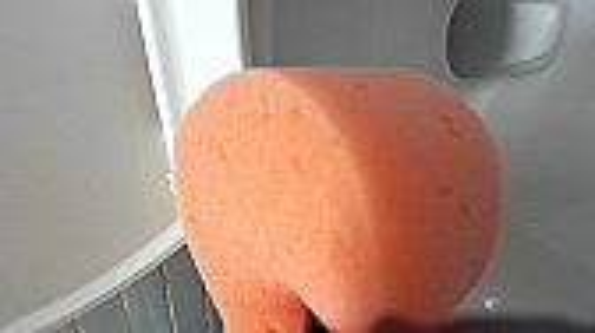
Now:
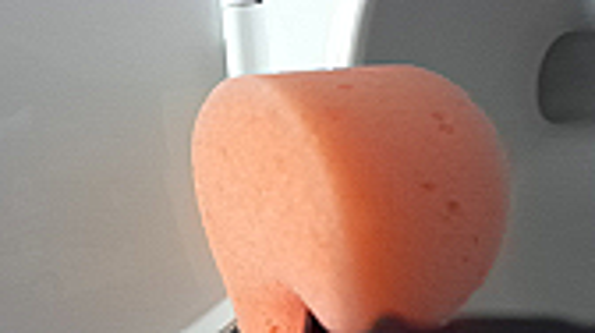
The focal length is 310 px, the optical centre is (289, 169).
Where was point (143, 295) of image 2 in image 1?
[74, 237]
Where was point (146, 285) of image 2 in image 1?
[77, 228]
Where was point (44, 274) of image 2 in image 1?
out of view
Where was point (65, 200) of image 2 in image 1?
out of view
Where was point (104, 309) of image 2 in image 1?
[36, 250]
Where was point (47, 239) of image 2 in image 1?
out of view
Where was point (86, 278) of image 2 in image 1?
[16, 221]
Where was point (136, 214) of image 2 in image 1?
[62, 162]
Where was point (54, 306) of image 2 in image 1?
out of view
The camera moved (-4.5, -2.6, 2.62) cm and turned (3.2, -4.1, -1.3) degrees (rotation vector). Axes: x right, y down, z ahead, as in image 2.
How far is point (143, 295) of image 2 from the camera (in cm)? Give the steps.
Same point in image 1: (74, 237)
Lens distortion: small
Without the rotation = (74, 237) rotated by (-3.2, 4.1, 1.3) degrees = (101, 247)
Shift in y = 247 - 295 = -48 px
Pixels from centre = 247 - 169 = 78 px
Depth = (focal length * move down - pixels from centre * move ahead) / shift = (310 * (-2.6) - 78 * 2.62) / (-48) = (-806 - 204.36) / (-48) = -1010.36 / (-48) = 21.0 cm
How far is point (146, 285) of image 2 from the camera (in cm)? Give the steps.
Same point in image 1: (77, 228)
Lens distortion: small
Without the rotation = (77, 228) rotated by (-3.2, 4.1, 1.3) degrees = (105, 239)
Shift in y = 239 - 285 = -46 px
Pixels from centre = 239 - 169 = 70 px
Depth = (focal length * move down - pixels from centre * move ahead) / shift = (310 * (-2.6) - 70 * 2.62) / (-46) = (-806 - 183.4) / (-46) = -989.4 / (-46) = 21.5 cm
